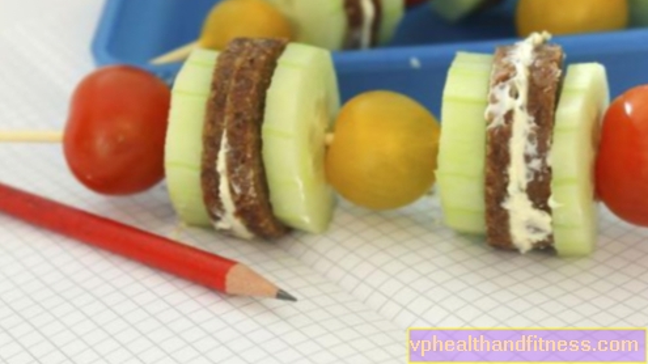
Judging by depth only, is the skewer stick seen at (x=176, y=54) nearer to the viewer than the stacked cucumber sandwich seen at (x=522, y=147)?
no
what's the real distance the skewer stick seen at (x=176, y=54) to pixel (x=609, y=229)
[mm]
122 mm
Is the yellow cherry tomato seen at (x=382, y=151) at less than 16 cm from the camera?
no
